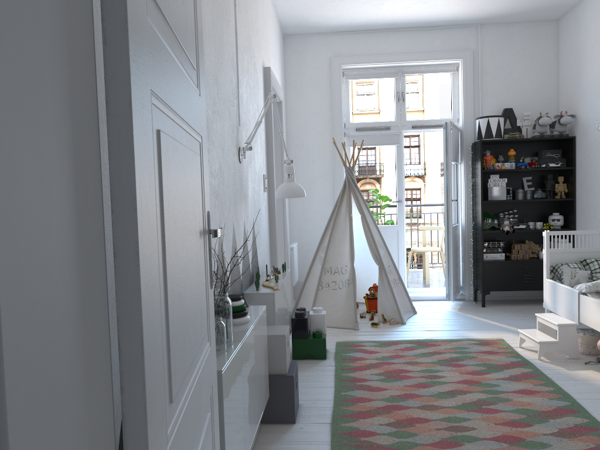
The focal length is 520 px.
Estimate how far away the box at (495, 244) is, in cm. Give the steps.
Endpoints: (483, 244), (504, 244)
Real size ≈ 21.7 cm
Size in the image = 504 - 483 = 21 px
Distance = focal length × real size / size in the image = 520 × 21.7 / 21 = 537.3 cm
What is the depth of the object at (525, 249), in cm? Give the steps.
Endpoints: (510, 253), (540, 249)
Real size ≈ 31.7 cm
Size in the image = √((540 - 510)² + (253 - 249)²) = 30 px
Distance = focal length × real size / size in the image = 520 × 31.7 / 30 = 549.5 cm
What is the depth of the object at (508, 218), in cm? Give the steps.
Endpoints: (498, 218), (518, 218)
Real size ≈ 20.0 cm
Size in the image = 518 - 498 = 20 px
Distance = focal length × real size / size in the image = 520 × 20.0 / 20 = 520.0 cm
